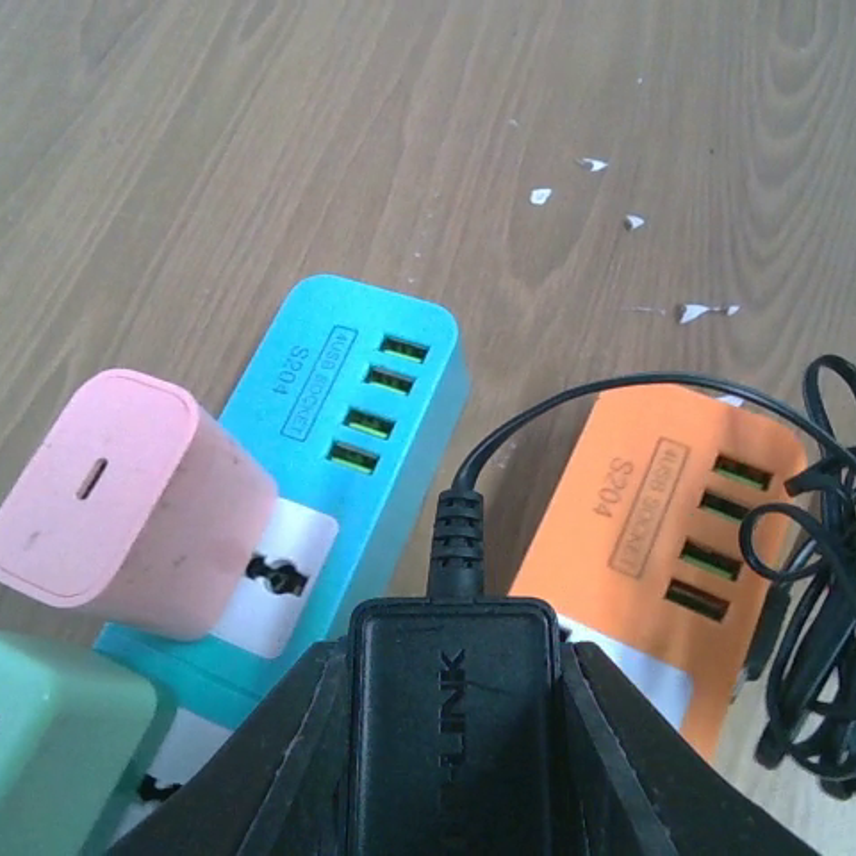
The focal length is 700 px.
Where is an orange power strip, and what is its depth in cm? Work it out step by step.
Pixel: (642, 575)
Opposite edges: (543, 520), (763, 597)
Size in pixels = √((763 - 543)² + (597 - 520)²) = 233 px
True size ≈ 4.8 cm
Distance from the camera = focal length · true size / size in pixels = 700 · 4.8 / 233 = 14.4 cm
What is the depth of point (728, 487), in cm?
15.4
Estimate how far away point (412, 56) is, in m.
0.26
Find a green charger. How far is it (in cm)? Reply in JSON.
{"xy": [13, 735], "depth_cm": 10.6}
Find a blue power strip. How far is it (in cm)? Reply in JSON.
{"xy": [350, 396], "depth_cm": 17.2}
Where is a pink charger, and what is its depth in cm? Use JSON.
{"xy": [132, 521], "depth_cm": 11.8}
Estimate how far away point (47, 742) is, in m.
0.11
